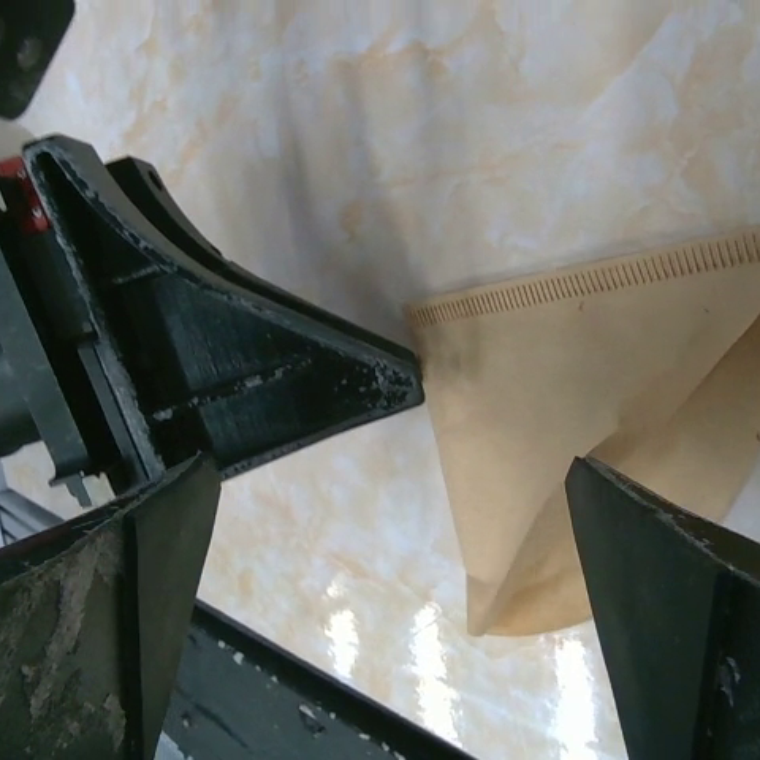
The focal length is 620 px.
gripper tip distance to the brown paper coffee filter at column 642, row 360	0.070 metres
